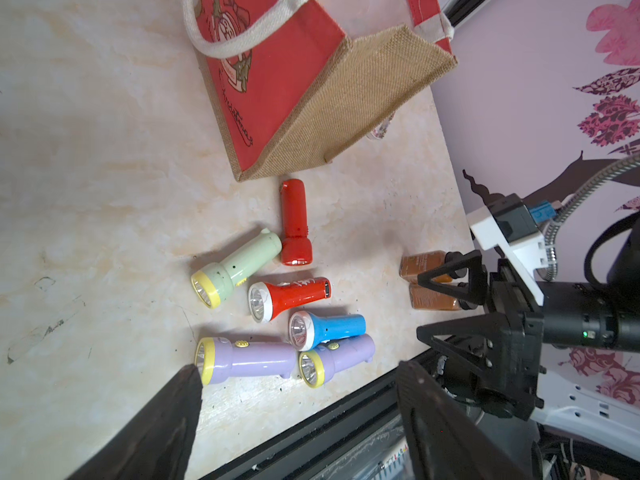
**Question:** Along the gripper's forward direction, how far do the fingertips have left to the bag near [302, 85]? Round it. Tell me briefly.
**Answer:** Still 22cm.

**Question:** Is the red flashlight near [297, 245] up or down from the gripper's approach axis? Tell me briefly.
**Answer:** The gripper should go down.

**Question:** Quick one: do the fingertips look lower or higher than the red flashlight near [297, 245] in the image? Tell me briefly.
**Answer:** The fingertips are lower in the image.

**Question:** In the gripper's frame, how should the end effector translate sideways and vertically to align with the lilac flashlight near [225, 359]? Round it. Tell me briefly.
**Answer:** Go 8cm left and 16cm down.

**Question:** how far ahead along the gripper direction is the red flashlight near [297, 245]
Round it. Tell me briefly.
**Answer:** Around 26cm forward.

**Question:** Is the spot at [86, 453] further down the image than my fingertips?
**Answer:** Yes.

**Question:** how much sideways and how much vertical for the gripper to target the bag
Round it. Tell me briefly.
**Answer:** Approximately 1cm right and 9cm up.

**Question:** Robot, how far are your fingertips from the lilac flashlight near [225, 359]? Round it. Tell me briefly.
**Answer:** Approximately 23cm.

